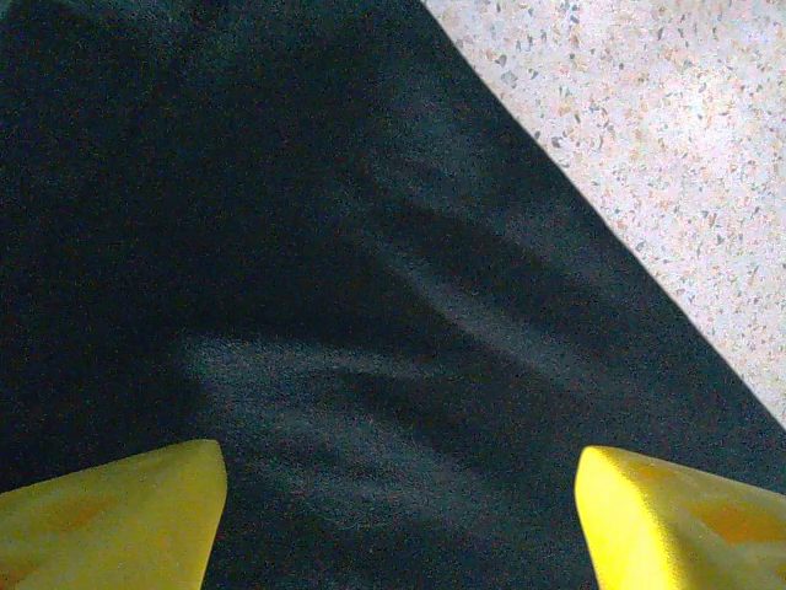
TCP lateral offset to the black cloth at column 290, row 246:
Left by 0.027 metres
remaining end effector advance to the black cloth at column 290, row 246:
0.041 metres
